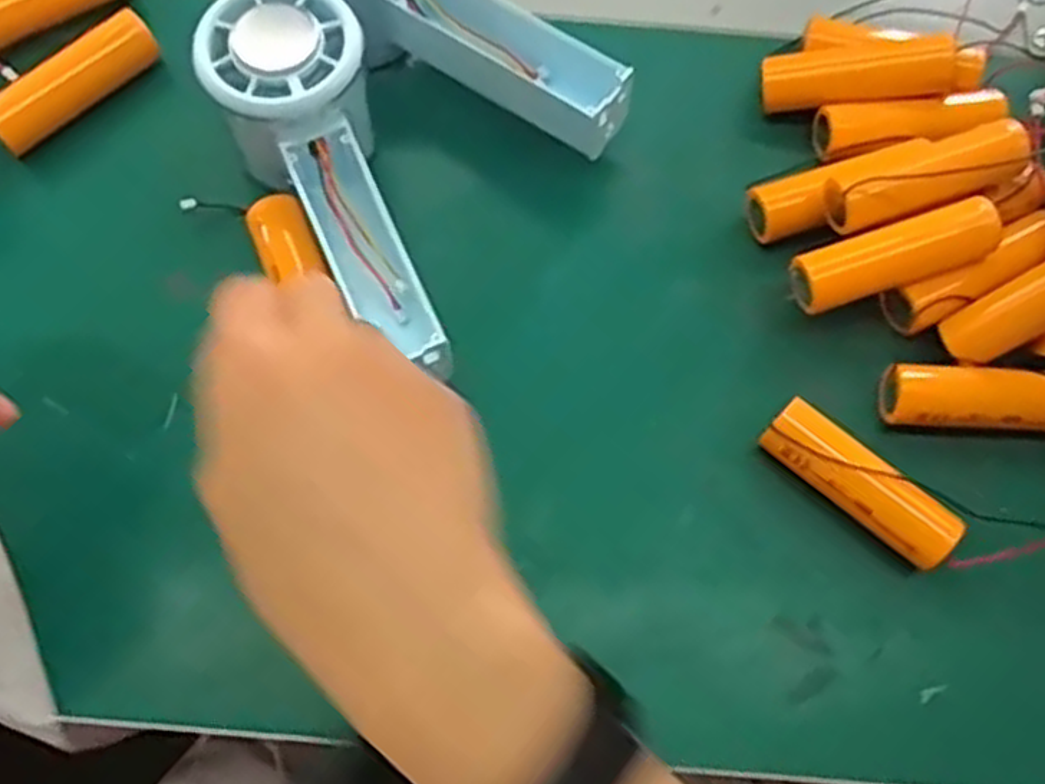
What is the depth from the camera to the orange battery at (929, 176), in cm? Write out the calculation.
Edges: (826, 209), (1032, 141)
Real span across the view ~ 8.0 cm
Apparent span = sqrt((1032 - 826)**2 + (209 - 141)**2) = 217 px
Focal length ~ 950 px
Depth = focal length * real span / apparent span = 950 * 8.0 / 217 = 35.0 cm
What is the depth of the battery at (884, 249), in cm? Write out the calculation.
Edges: (790, 290), (1002, 220)
Real span across the view ~ 8.0 cm
Apparent span = sqrt((1002 - 790)**2 + (290 - 220)**2) = 223 px
Depth = focal length * real span / apparent span = 950 * 8.0 / 223 = 34.1 cm
